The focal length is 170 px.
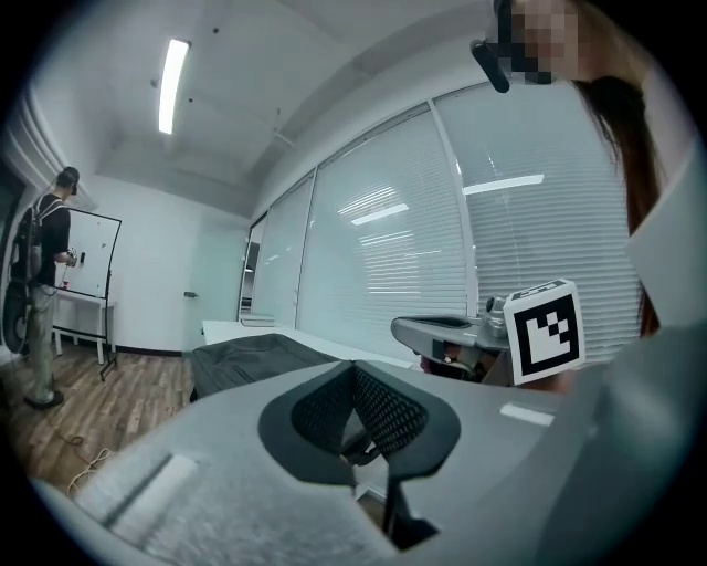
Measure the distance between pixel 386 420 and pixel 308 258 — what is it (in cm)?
123.8

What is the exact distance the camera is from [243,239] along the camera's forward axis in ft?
8.78

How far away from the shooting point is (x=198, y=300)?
2075 mm

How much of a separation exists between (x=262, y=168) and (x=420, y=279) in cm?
350.8

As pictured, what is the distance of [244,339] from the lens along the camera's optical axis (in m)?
0.44

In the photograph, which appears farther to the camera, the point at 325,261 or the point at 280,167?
the point at 280,167

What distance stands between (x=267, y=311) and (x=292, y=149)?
2.41 meters

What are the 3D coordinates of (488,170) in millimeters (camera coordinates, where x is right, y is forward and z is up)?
(576, 510, 465)

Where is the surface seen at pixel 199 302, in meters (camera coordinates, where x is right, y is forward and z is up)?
(-2.441, 2.087, -0.352)

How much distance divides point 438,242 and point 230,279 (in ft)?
10.09

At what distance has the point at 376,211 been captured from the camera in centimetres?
88.8

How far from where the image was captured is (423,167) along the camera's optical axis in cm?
72.8

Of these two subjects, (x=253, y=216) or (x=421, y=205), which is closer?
(x=421, y=205)

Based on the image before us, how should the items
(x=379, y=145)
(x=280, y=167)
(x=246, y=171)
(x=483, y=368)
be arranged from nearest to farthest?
(x=483, y=368)
(x=379, y=145)
(x=280, y=167)
(x=246, y=171)

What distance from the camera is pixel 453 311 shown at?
567 millimetres

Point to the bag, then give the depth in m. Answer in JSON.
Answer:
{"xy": [260, 357], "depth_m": 0.381}

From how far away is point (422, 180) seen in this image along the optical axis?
0.72 m

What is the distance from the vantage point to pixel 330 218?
3.763 feet
